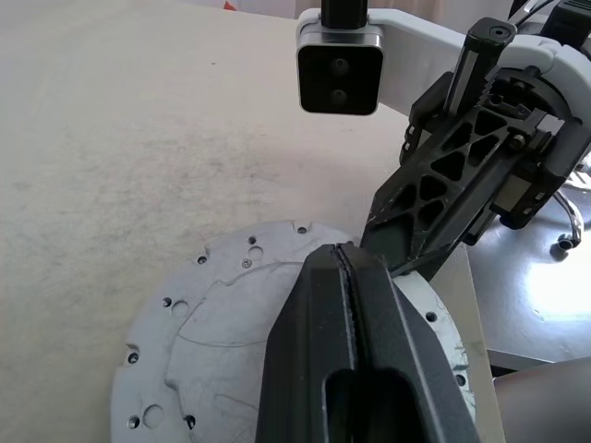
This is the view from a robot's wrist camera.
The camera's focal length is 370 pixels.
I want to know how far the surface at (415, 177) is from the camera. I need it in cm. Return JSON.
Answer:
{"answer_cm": 10.8}
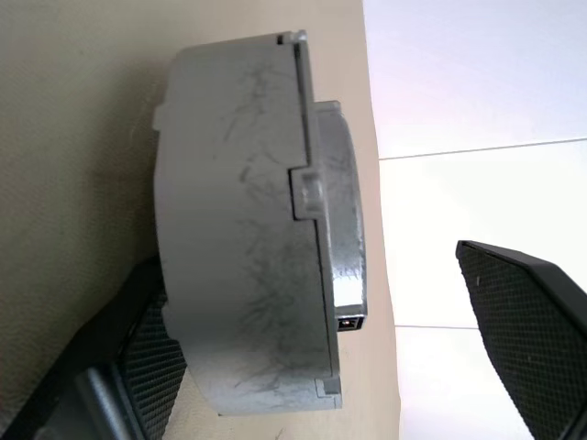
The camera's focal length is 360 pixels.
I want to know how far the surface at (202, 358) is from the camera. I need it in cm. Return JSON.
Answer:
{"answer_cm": 6.9}
